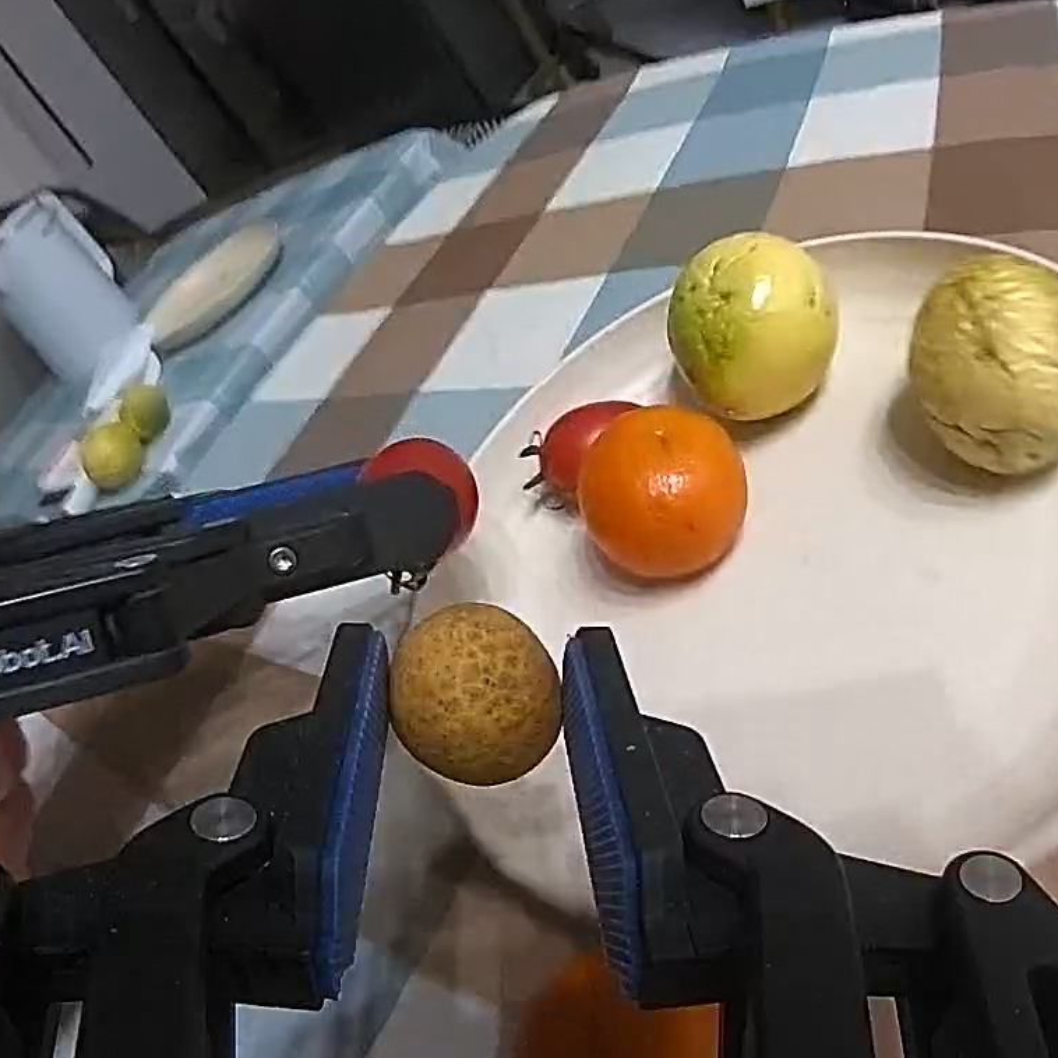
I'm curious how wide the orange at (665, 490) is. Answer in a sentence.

The orange at (665, 490) measures 4.0 cm across.

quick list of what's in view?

A white plate with round fruit on it, small red tomatoes, a brown round fruit, black gripper arms, a checkered tablecloth and a pale pitcher-like container in the background.

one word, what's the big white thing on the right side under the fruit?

Plate

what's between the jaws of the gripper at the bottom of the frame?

A round brown speckled fruit is between the blue-padded jaws.

